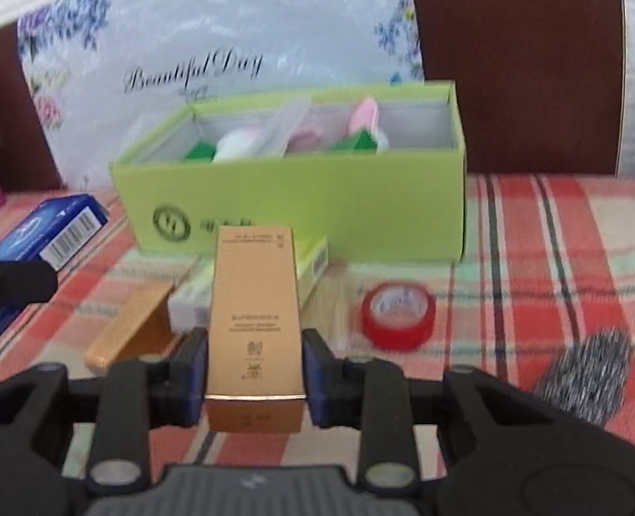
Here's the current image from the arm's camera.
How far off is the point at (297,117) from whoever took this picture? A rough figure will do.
41 cm
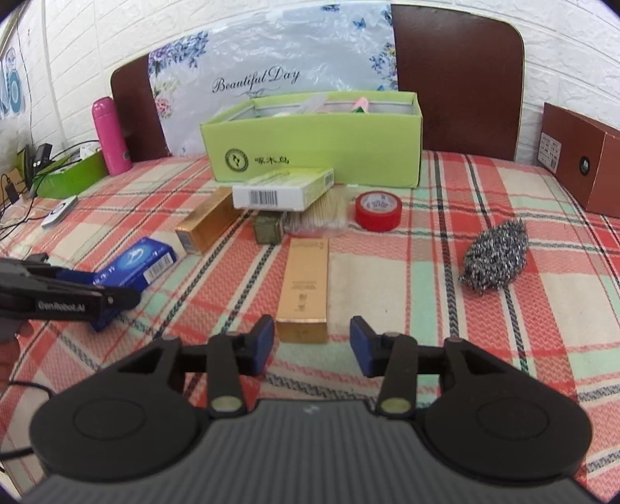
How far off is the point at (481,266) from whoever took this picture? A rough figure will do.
18 cm
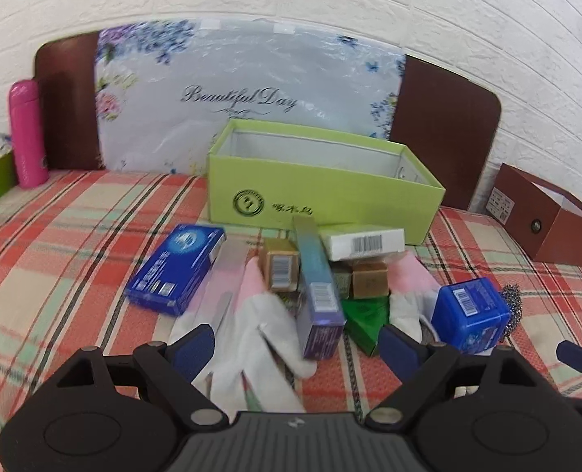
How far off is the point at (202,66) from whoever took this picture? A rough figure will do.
39 cm
